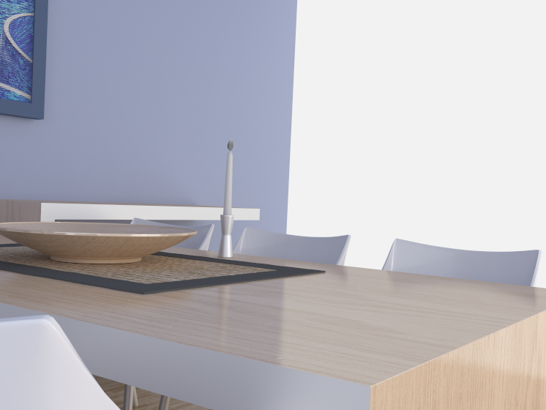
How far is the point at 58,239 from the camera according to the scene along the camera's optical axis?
144cm

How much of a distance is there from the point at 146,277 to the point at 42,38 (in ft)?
6.19

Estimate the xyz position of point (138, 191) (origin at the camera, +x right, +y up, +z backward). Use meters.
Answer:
(-0.70, 0.07, -3.42)

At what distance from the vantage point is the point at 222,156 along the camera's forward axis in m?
3.92

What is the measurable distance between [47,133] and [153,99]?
2.16ft

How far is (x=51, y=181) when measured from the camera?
302 centimetres

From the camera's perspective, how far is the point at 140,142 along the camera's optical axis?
135 inches

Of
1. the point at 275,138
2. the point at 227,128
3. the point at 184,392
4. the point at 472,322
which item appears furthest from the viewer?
the point at 275,138

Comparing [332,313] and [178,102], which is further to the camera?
[178,102]

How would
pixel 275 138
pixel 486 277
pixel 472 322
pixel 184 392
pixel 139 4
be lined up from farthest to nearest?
pixel 275 138 → pixel 139 4 → pixel 486 277 → pixel 472 322 → pixel 184 392

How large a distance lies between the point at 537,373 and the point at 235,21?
3.25 metres

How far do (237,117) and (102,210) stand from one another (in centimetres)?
153

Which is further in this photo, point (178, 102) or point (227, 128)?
point (227, 128)

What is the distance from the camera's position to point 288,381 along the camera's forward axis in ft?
2.22

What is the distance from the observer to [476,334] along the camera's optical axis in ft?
2.91

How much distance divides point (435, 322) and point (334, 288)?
359mm

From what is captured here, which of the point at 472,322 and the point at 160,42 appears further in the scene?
the point at 160,42

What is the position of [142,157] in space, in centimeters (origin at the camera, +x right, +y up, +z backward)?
(-68, 25, -343)

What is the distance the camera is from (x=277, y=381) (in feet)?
2.25

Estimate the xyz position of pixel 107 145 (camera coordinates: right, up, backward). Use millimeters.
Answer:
(-813, 293, -3254)

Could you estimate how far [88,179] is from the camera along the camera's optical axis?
10.4 feet

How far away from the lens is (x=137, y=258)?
1641 mm

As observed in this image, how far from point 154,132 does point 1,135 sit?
857mm
